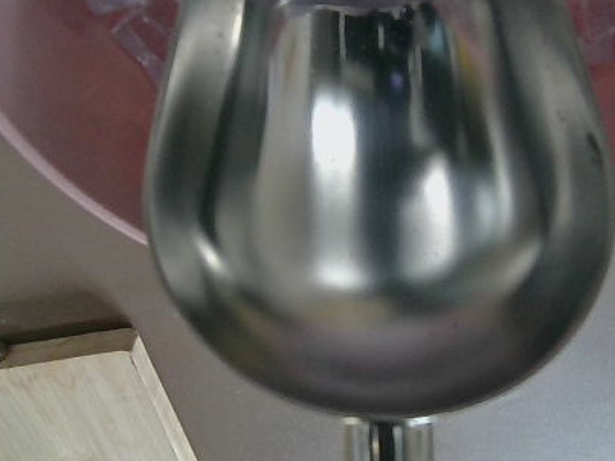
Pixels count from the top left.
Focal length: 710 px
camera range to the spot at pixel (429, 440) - 4.5 inches.
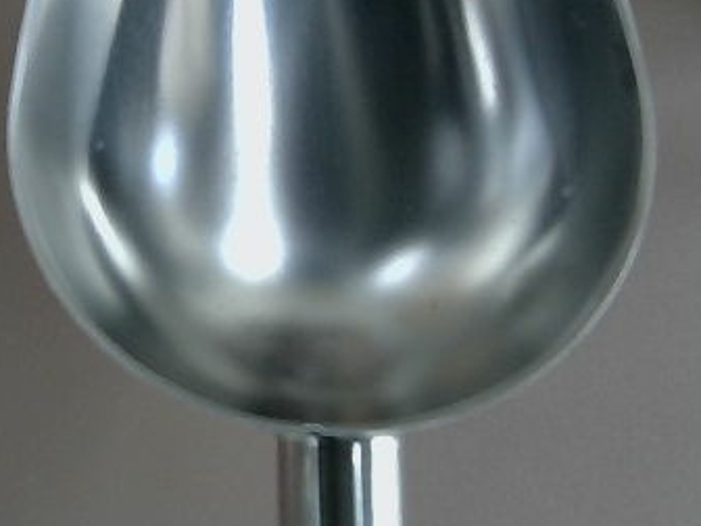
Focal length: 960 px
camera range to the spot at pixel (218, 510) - 14.4 inches.
